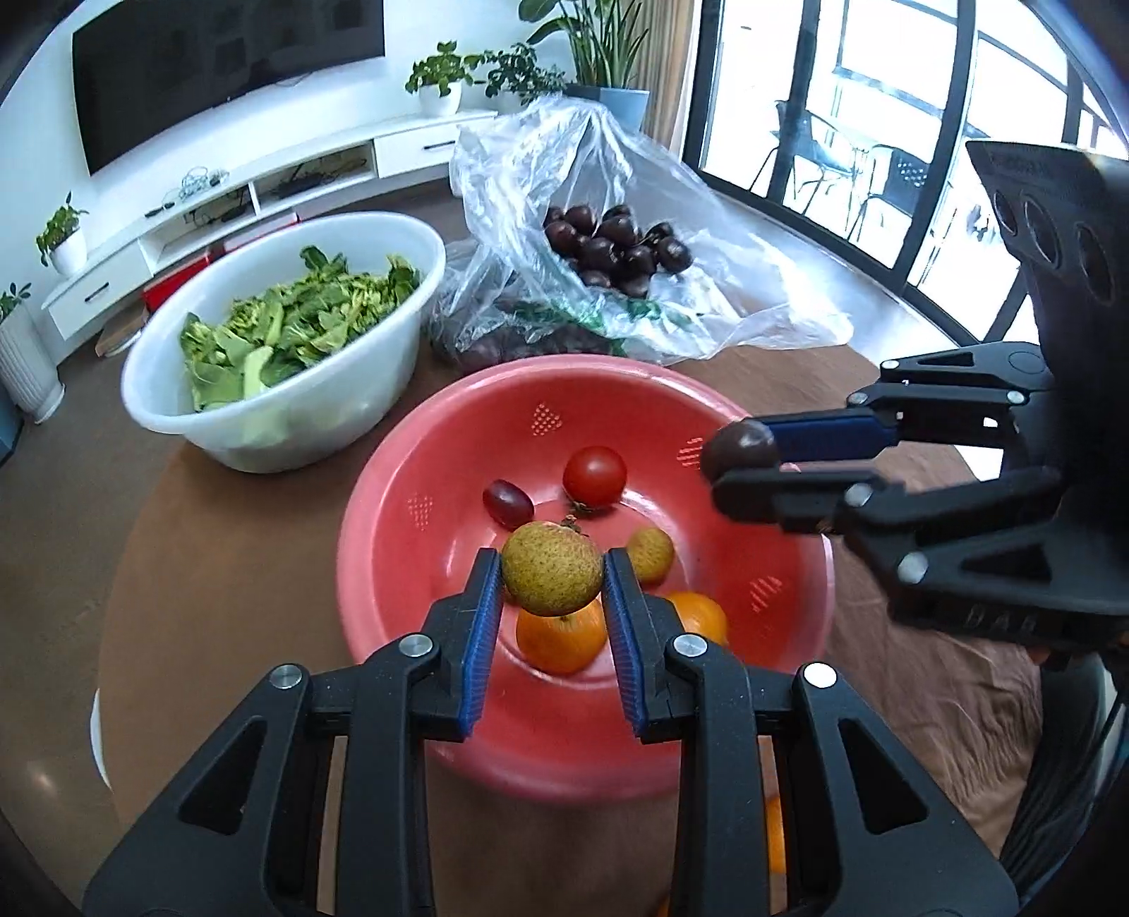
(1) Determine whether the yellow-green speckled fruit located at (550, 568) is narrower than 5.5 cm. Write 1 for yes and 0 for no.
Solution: 1
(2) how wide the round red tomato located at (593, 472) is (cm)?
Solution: About 3.1 cm
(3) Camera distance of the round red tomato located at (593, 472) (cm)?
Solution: About 21.1 cm
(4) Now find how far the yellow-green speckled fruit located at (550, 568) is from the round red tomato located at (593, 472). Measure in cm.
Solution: About 10.7 cm
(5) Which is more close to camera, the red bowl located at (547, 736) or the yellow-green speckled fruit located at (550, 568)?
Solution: The yellow-green speckled fruit
